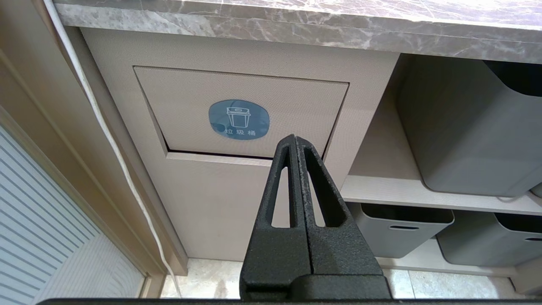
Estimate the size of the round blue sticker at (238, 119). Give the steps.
Actual size ≈ 9.8 cm
Opposite edges: (209, 119), (269, 119)
Size in pixels = 269 − 209 = 60 px
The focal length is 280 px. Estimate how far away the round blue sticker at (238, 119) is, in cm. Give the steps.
Depth = focal length × actual size ÷ size in pixels = 280 × 9.8 ÷ 60 = 45.7 cm
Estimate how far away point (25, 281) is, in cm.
39.4
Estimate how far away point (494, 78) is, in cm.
43.7
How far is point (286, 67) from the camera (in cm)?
35.8
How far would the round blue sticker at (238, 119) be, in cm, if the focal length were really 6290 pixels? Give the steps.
Depth = focal length × actual size ÷ size in pixels = 6290 × 9.8 ÷ 60 = 1027.4 cm
